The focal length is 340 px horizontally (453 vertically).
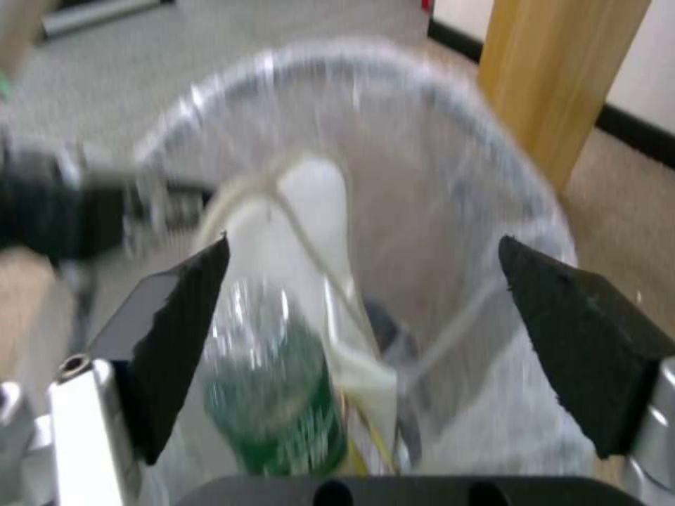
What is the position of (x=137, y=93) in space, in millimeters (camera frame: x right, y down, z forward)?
(-607, -358, 1013)

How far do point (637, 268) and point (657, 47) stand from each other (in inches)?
15.17

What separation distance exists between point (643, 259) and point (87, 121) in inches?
51.90

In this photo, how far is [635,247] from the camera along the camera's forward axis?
2.011 ft

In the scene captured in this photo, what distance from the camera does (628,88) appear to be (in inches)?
29.82

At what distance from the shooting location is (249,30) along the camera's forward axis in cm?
124.7

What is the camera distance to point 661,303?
54.5 centimetres

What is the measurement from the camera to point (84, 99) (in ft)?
3.266

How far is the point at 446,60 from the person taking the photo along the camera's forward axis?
1060mm

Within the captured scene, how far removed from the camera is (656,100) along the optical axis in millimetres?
727

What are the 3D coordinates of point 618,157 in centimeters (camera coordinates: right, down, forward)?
(63.0, -16.0, 75.8)

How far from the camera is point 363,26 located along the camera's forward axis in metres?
1.235

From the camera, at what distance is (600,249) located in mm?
612

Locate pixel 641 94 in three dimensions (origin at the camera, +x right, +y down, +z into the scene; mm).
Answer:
(669, -262, 743)

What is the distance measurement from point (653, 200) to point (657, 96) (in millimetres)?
187
